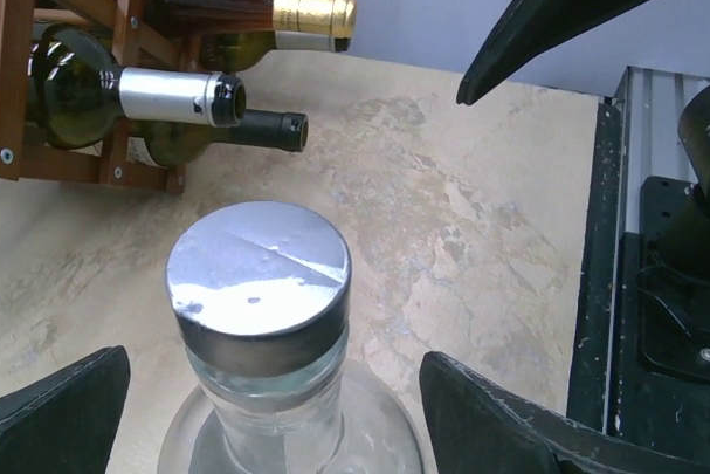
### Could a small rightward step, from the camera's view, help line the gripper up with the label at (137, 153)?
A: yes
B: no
B: no

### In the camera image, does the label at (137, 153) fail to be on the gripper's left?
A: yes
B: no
B: no

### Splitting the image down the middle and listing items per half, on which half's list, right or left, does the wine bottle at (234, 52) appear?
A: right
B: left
B: left

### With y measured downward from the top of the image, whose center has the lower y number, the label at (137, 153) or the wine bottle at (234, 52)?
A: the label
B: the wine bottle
B: the wine bottle

